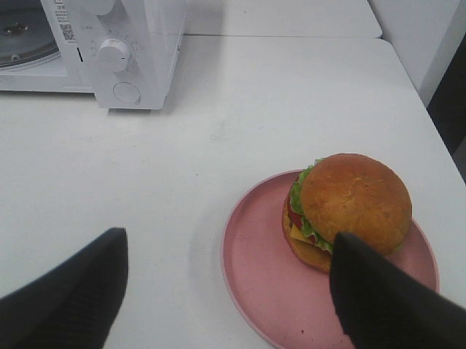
Q: Where does the burger at x=349, y=211 sit, left or right, with respect to the gripper?
A: right
Q: How deep is the burger at x=349, y=211 relative to the fingertips, in the gripper's pointing direction? A rough figure will do.
A: about 171 millimetres
